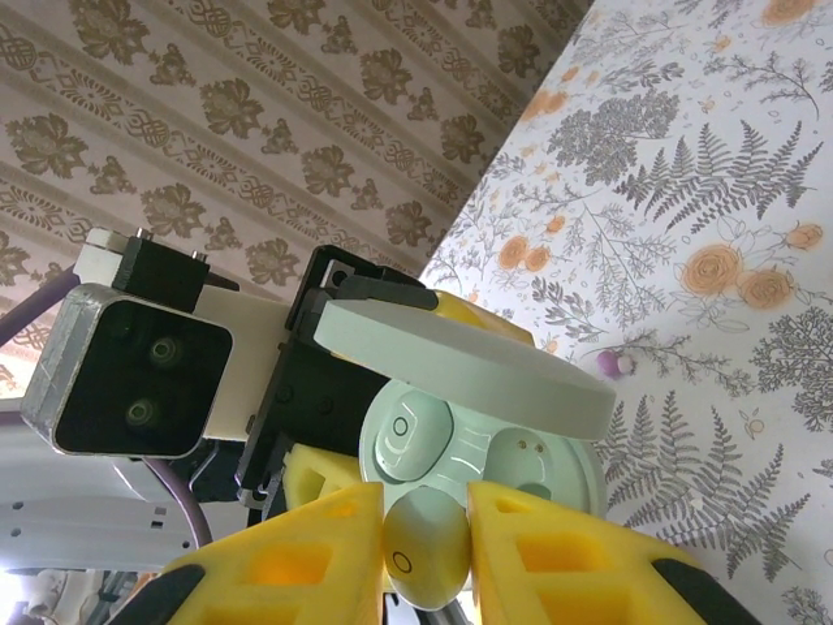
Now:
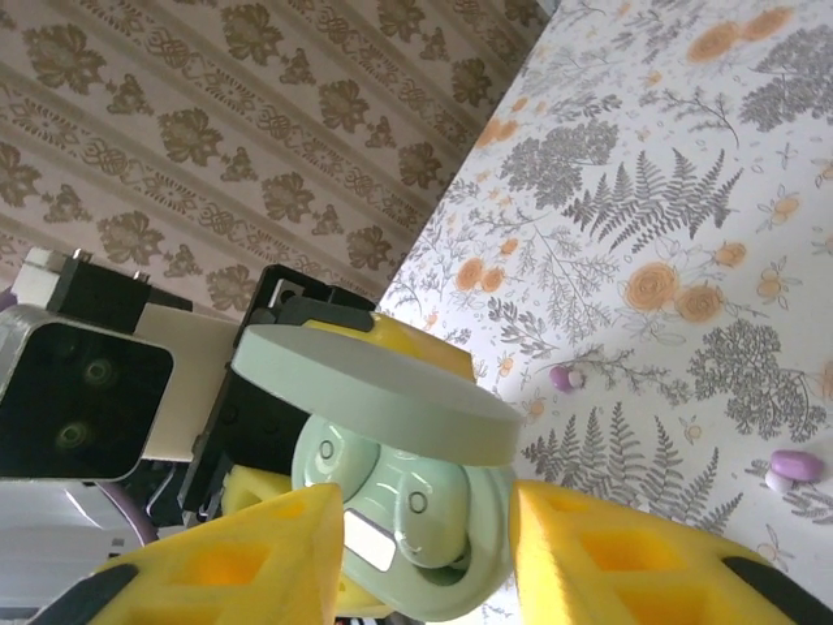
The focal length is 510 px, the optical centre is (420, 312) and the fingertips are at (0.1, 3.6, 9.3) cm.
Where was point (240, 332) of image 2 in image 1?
[292, 313]
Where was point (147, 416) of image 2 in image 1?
[208, 394]
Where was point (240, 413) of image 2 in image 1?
[295, 393]
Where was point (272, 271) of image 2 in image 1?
[323, 252]
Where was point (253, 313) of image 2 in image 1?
[306, 293]
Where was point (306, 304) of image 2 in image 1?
[364, 283]
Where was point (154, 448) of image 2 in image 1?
[211, 427]
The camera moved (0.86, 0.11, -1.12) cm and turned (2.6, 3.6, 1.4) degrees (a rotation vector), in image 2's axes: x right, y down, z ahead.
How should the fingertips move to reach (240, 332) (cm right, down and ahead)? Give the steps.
Match in image 1: (292, 313)
Lens distortion: small, but there's too little parallax to triangulate reliably
Depth ≈ 17.8 cm
Right of the camera = (x - centre x) · depth / focal length = (240 - 420) · 17.8 / 510 = -6.3 cm
Down from the camera = (y - centre y) · depth / focal length = (332 - 312) · 17.8 / 510 = 0.7 cm
From the fingertips = (right, down, depth) - fingertips = (-6.3, 0.7, 17.8) - (0.1, 3.6, 9.3) = (-6.4, -2.9, 8.5) cm
Between the fingers? no
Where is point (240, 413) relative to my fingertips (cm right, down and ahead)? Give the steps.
Match in image 1: (295, 393)
Lens distortion: small, but there's too little parallax to triangulate reliably
Depth ≈ 16.6 cm
Right of the camera = (x - centre x) · depth / focal length = (240 - 420) · 16.6 / 510 = -5.9 cm
Down from the camera = (y - centre y) · depth / focal length = (413 - 312) · 16.6 / 510 = 3.3 cm
From the fingertips = (right, down, depth) - fingertips = (-5.9, 3.3, 16.6) - (0.1, 3.6, 9.3) = (-6.0, -0.3, 7.3) cm
Between the fingers? no
